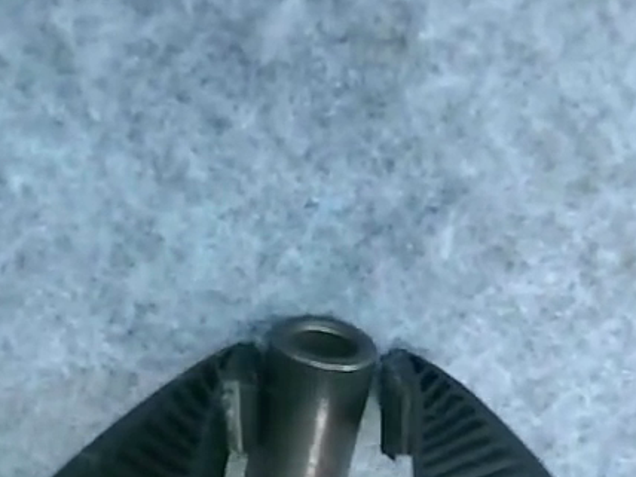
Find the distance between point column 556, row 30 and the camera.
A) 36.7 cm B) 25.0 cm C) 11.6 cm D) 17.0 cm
C) 11.6 cm
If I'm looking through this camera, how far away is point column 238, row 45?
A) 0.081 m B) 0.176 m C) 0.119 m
C) 0.119 m
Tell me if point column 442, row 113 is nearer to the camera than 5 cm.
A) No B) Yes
A) No
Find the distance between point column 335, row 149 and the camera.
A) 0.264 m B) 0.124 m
B) 0.124 m
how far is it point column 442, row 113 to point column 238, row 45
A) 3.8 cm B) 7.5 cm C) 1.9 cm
A) 3.8 cm
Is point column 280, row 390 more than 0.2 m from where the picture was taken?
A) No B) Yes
A) No
